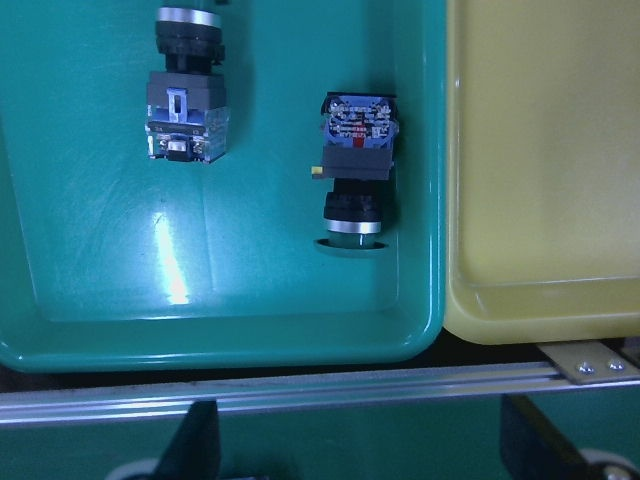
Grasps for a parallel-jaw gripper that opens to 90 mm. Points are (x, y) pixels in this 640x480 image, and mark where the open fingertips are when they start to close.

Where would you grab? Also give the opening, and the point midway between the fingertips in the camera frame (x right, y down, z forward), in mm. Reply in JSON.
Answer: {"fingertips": [[346, 253], [359, 80]], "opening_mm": 90, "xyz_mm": [16, -36, 243]}

